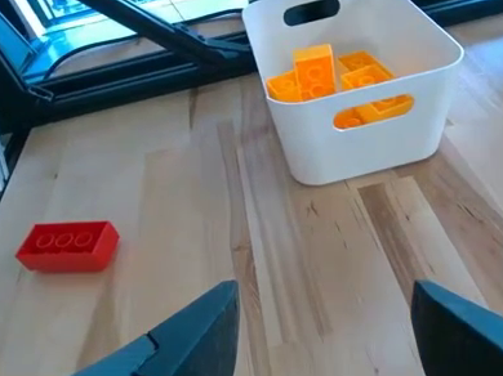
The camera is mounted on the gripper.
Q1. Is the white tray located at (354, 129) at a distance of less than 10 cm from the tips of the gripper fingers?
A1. No

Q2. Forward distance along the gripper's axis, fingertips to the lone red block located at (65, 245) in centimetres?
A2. Roughly 18.1 cm

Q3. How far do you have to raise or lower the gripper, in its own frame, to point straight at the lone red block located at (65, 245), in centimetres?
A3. Down 6.3 cm

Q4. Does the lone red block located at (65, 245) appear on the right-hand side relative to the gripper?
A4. No

